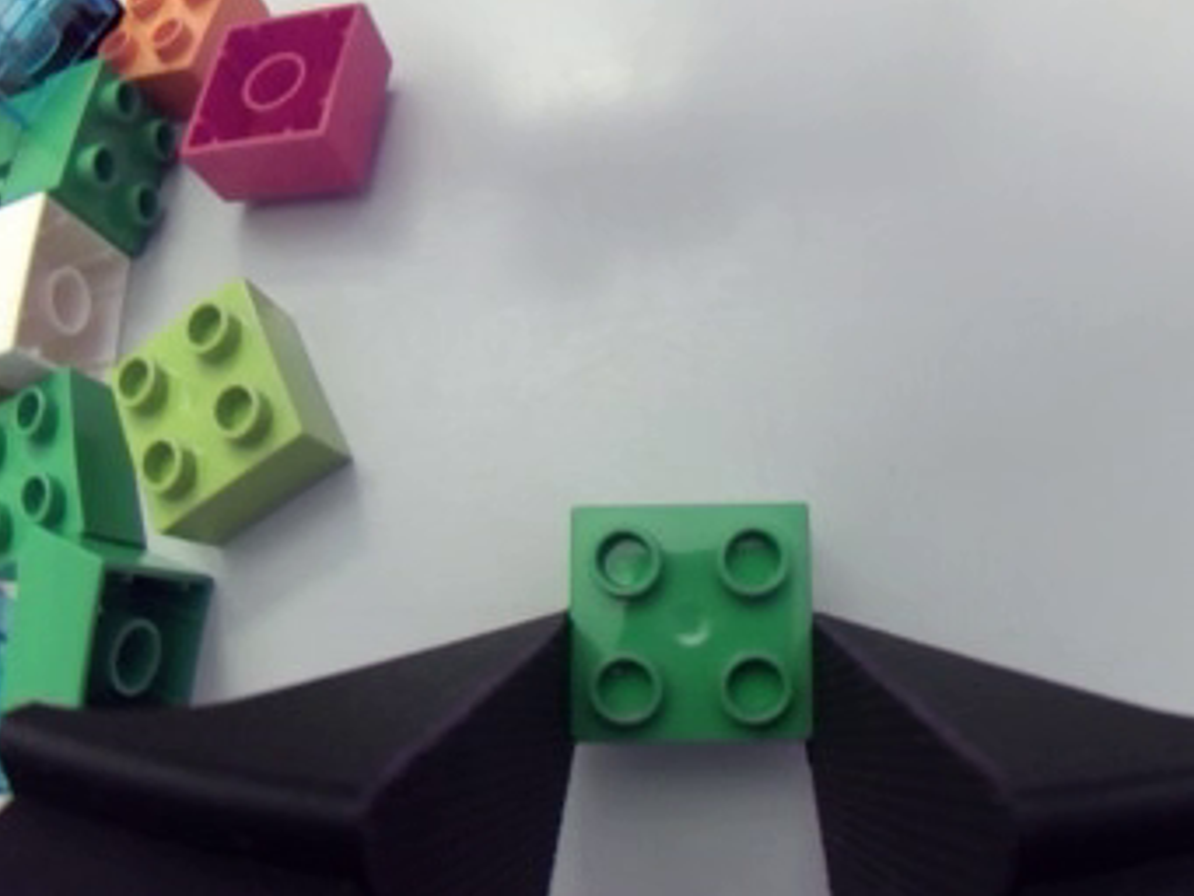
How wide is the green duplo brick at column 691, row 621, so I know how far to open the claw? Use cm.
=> around 3.2 cm
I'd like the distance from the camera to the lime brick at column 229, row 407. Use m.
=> around 0.108 m
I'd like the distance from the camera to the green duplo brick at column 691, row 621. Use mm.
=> around 101 mm
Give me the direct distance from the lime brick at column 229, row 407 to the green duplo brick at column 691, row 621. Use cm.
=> around 7.7 cm
